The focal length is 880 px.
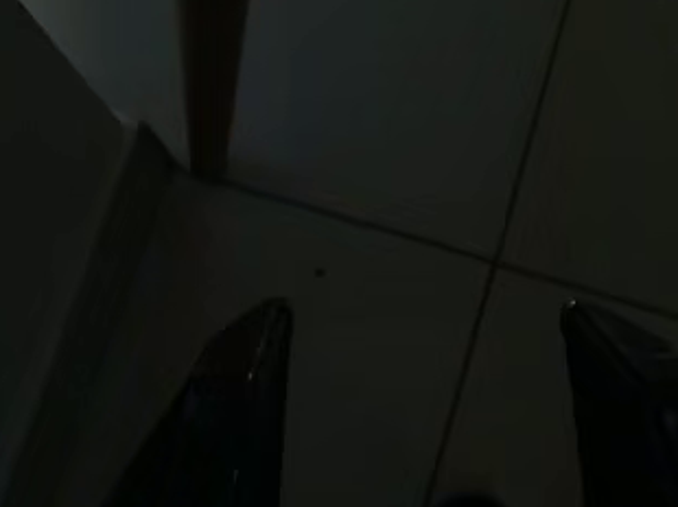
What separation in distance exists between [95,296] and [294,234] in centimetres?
15.9

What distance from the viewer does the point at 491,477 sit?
2.140ft

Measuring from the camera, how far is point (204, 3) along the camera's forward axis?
455 mm

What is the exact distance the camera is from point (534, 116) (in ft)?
2.31

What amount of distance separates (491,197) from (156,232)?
267 millimetres

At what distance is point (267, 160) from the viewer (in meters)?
0.71

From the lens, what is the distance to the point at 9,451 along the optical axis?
0.58 meters

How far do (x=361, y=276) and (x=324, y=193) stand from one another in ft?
0.24

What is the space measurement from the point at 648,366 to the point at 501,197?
0.61m

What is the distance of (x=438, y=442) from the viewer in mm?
659

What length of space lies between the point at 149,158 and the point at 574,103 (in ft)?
1.11

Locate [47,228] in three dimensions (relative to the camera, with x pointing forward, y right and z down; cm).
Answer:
(54.8, -18.1, -1.6)

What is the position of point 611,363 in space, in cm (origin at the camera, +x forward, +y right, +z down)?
(9.2, 2.9, 1.2)

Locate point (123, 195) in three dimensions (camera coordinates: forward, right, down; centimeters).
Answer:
(62.3, -15.2, -4.2)

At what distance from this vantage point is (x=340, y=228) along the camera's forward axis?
695 millimetres

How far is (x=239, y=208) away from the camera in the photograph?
0.70 metres

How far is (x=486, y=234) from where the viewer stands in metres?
0.69
